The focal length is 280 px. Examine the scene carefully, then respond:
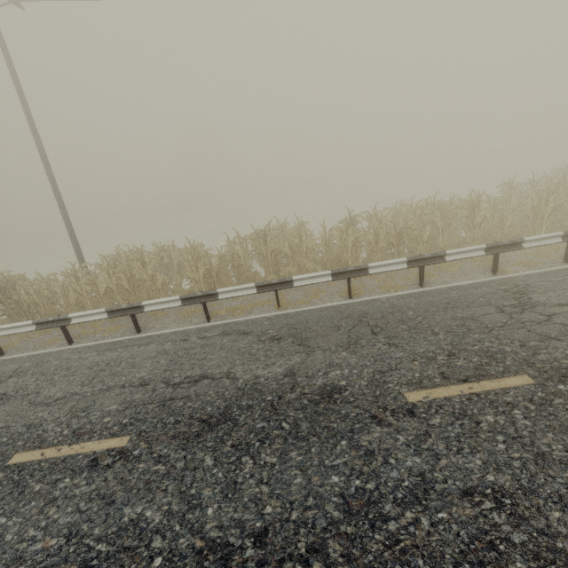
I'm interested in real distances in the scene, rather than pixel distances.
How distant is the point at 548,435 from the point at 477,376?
1037mm

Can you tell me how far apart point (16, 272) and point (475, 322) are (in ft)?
114

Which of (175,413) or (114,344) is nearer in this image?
(175,413)

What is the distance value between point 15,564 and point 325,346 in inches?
187

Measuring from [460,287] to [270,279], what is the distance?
219 inches

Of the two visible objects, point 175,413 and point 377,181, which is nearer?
point 175,413

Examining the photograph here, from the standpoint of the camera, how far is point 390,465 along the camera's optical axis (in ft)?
10.6

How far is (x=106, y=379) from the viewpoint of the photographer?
577cm

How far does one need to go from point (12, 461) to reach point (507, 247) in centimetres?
1090

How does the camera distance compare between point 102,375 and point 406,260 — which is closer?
point 102,375

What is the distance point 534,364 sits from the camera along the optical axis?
14.0 feet

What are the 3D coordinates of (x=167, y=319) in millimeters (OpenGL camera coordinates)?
(-3570, -1100, -8688)

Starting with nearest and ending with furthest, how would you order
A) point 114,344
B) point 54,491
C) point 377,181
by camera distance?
point 54,491, point 114,344, point 377,181

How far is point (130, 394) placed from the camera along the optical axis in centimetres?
516

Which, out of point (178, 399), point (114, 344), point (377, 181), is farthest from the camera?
point (377, 181)

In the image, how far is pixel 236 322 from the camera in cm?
739

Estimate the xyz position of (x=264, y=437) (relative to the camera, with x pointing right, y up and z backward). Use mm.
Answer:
(-257, -2073, -3824)

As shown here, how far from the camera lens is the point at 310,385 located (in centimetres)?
462

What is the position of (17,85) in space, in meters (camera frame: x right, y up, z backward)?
(-10.72, 7.97, -11.41)

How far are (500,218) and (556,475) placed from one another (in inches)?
368

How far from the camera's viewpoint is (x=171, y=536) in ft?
9.57
